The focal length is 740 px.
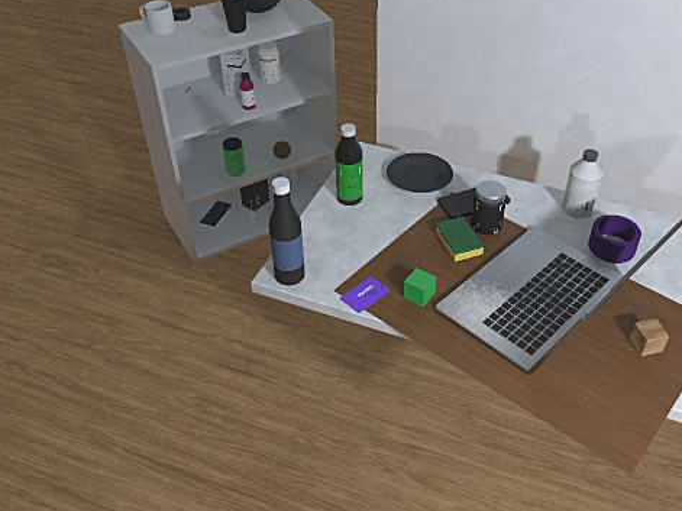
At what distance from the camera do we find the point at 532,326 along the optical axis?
1.340 metres

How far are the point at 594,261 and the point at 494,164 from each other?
50.6cm

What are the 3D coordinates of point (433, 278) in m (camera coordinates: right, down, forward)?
(0.176, 0.044, 1.392)

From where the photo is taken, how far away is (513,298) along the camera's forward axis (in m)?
1.390

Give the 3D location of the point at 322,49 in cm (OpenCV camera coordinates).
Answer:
(-6.3, -71.0, 254.2)

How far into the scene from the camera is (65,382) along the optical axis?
7.804ft

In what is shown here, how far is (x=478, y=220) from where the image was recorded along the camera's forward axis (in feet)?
4.989

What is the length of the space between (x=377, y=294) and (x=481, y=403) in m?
0.992

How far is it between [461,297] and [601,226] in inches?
14.30

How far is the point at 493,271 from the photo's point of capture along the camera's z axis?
4.747 feet

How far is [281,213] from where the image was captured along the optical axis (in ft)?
4.404

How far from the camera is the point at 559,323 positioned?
1342mm

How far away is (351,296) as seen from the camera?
142.5 centimetres

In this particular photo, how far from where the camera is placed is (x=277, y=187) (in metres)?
1.305

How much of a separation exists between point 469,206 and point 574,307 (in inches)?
13.65

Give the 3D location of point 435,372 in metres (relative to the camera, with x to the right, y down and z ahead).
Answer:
(0.302, 0.375, 2.357)
